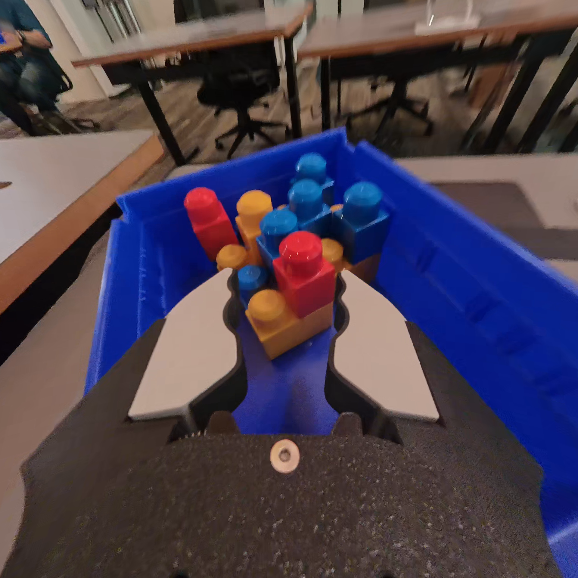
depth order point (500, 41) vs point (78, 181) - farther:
Point (500, 41).
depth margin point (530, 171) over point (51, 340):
6.1 centimetres.
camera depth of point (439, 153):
164.4 centimetres.
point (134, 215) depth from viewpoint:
21.2 centimetres.
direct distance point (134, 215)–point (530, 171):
46.8 centimetres.
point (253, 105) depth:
175.0 centimetres.
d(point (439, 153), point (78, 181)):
200.5 centimetres.
